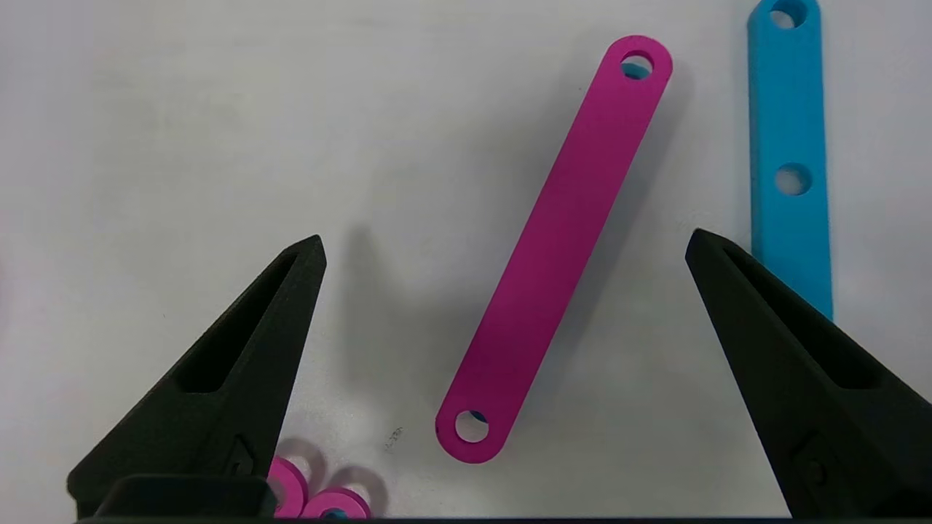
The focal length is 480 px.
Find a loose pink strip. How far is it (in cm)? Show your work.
Position in the image: (555, 247)
Edge pixels: (456, 459), (651, 38)
Span in the image = sqrt((651 - 456)^2 + (459 - 38)^2) = 464 px
Physical span ≈ 13.0 cm
Distance from the camera = focal length * physical span / span in the image = 480 * 13.0 / 464 = 13.4 cm
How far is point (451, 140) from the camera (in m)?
0.151
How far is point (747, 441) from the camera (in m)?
0.132
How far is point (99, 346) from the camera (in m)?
0.153
